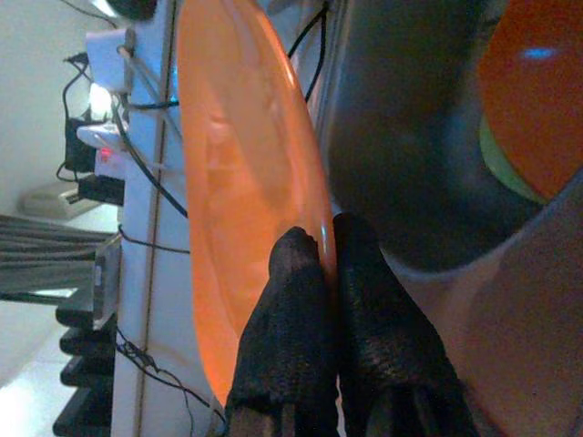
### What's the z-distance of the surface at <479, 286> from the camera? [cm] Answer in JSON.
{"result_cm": 12.6}

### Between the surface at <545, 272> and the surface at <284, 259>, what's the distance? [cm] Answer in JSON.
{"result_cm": 7.7}

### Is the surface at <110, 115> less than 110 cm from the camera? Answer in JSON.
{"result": true}

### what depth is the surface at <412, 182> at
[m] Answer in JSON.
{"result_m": 0.388}

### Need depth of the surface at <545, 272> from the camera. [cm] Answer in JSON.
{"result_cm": 10.3}

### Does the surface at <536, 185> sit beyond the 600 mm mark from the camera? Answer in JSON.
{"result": false}

